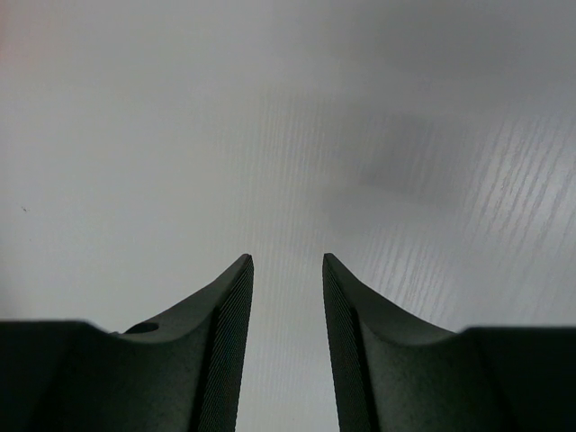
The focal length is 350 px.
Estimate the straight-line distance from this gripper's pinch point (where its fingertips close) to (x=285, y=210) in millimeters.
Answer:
94

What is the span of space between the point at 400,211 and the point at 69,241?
320 millimetres

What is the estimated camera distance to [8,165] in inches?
13.98

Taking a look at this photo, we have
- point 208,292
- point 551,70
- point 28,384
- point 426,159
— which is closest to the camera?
point 28,384

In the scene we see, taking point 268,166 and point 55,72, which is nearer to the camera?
point 268,166

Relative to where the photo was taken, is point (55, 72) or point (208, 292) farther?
point (55, 72)

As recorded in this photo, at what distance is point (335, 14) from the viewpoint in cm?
19.7

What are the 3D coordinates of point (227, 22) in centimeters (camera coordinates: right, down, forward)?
(-4.2, -12.6, 22.5)

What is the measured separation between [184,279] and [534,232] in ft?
0.84

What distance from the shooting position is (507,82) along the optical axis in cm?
17.1

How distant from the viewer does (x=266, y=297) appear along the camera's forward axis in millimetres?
267

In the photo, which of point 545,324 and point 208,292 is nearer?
point 208,292

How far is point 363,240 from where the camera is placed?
222mm

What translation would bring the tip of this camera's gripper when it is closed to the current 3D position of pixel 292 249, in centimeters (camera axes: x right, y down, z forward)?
(0.2, 0.5, 9.6)

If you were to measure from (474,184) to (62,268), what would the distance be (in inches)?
15.18

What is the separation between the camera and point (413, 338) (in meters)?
0.06

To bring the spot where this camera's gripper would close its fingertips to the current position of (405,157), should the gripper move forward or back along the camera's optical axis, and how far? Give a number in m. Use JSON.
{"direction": "forward", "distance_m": 0.051}

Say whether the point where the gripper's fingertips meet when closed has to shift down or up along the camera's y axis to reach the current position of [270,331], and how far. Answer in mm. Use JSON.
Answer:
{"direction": "down", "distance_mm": 72}

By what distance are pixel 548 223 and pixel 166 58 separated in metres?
0.27

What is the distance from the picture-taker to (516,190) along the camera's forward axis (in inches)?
7.19

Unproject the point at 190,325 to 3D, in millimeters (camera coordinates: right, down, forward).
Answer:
(-22, 23, 75)

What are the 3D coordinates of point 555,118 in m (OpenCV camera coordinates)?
(0.125, -0.047, 0.165)

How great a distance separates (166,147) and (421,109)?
18.9 cm

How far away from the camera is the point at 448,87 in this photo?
7.23 inches

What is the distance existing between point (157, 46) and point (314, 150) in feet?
0.47

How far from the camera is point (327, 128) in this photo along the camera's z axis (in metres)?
0.21

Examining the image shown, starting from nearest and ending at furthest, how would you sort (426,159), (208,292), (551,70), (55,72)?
(208,292) → (551,70) → (426,159) → (55,72)
